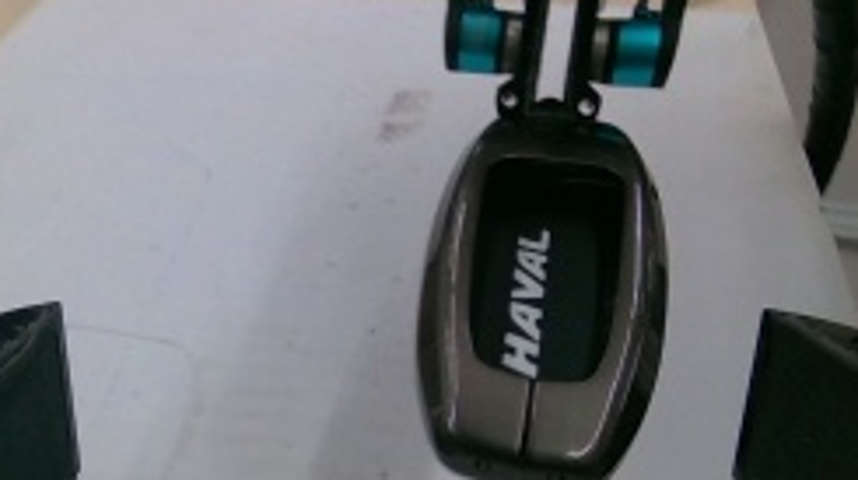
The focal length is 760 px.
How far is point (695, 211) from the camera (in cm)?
36.3
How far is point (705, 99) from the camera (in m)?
0.425
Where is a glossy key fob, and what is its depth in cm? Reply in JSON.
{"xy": [544, 282], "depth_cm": 14.0}
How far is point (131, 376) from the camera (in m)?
0.321
